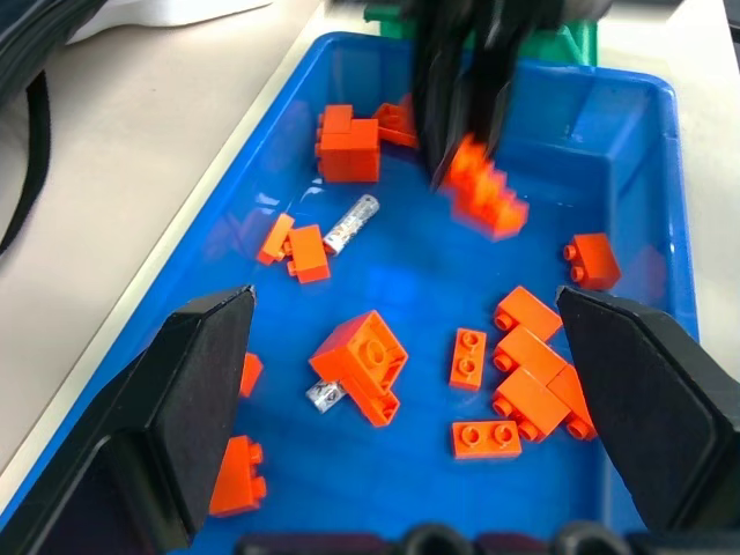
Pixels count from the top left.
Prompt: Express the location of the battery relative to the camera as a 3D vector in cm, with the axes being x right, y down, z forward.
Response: (-0.3, -4.4, 27.5)

